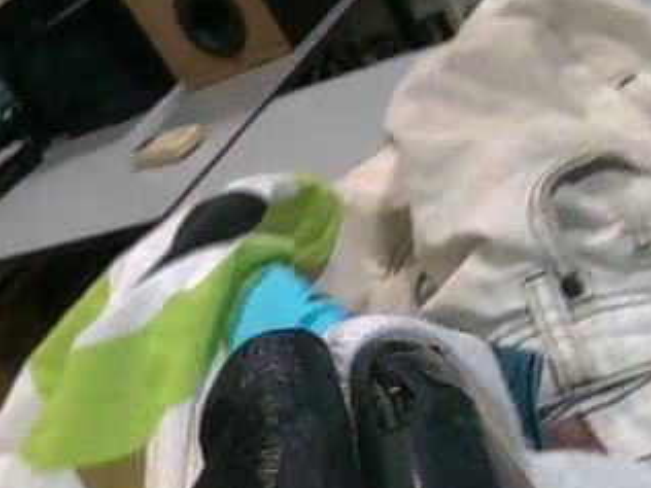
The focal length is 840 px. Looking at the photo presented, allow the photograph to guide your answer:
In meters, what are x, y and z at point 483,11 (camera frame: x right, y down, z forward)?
(0.094, -0.140, 0.528)

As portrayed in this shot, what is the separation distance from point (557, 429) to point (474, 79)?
205 millimetres

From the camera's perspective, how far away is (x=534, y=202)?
0.36m

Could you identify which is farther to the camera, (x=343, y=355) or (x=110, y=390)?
(x=110, y=390)

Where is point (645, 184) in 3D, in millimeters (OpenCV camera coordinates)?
(138, -25, 376)

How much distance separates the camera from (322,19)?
107.2 centimetres

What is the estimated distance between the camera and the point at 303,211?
45.6cm

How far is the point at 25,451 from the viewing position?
0.34 metres

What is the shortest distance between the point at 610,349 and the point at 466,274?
68 millimetres

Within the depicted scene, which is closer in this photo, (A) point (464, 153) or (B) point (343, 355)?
(B) point (343, 355)

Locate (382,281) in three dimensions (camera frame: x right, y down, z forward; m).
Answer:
(0.030, 0.021, 0.458)

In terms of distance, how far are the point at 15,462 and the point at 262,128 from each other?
563mm

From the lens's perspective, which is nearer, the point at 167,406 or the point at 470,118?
the point at 167,406

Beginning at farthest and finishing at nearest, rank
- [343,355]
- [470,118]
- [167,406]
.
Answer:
[470,118], [167,406], [343,355]

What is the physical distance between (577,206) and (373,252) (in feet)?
0.48

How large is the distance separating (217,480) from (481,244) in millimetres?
307

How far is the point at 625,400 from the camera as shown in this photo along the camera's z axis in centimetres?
32.7

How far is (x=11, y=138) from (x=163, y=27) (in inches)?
16.25

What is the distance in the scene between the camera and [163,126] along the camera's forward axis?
1.09 metres

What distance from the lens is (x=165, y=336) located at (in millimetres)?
330

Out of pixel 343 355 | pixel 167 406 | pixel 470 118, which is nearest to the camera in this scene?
pixel 343 355

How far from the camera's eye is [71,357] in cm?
34.1

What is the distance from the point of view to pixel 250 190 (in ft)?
1.39
